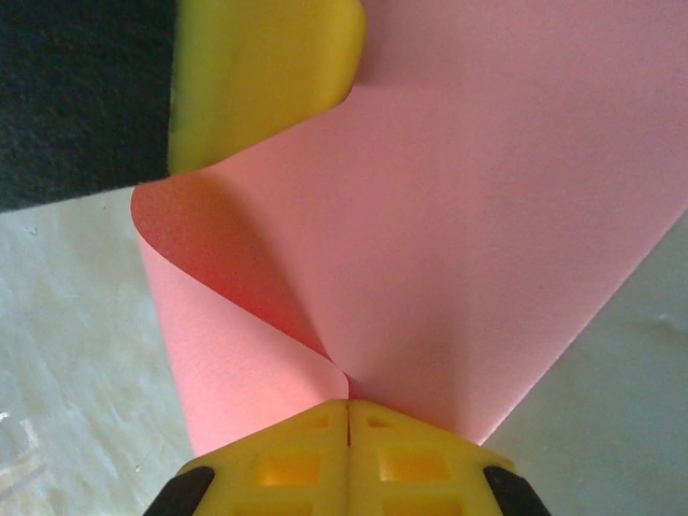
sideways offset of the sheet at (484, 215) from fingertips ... 24 millimeters to the right
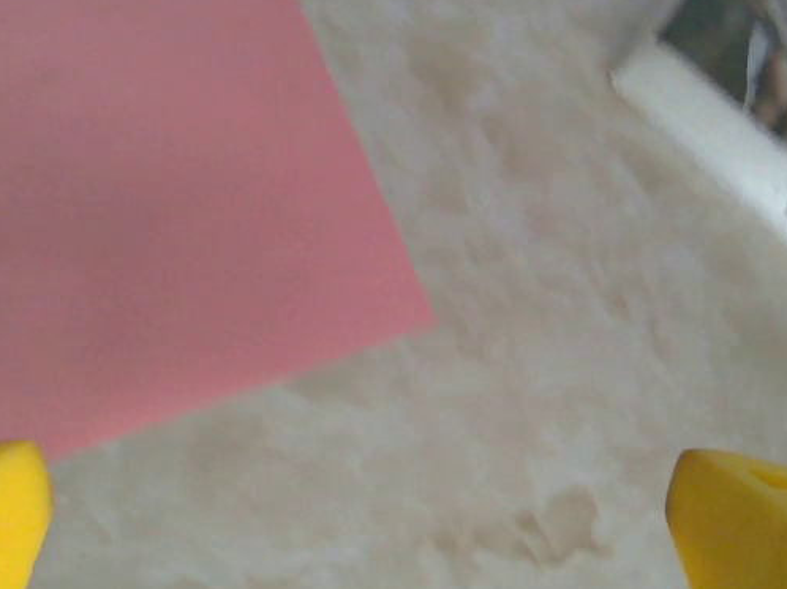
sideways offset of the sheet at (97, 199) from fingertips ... 99 millimeters to the left
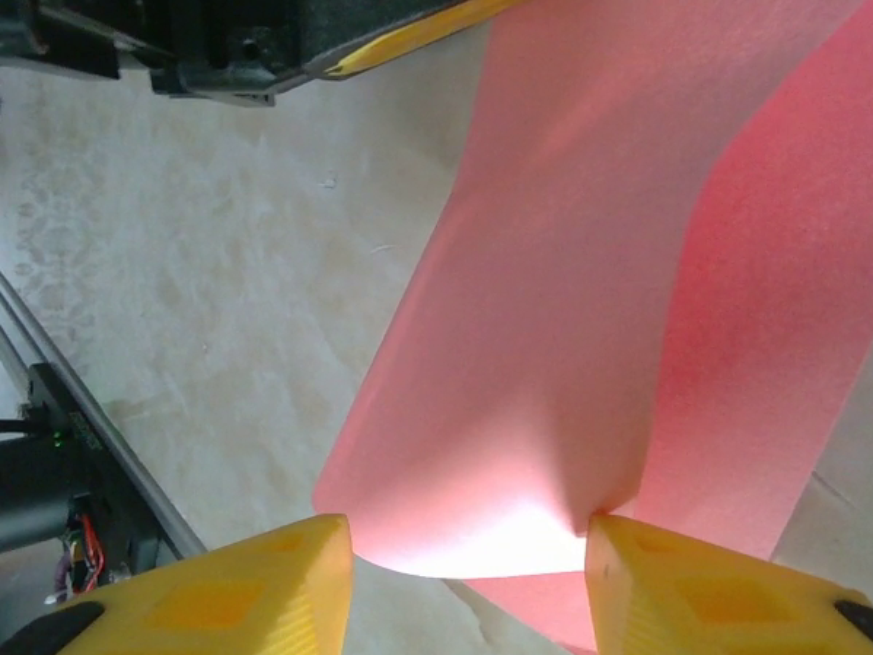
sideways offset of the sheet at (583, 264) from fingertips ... 25 millimeters to the right
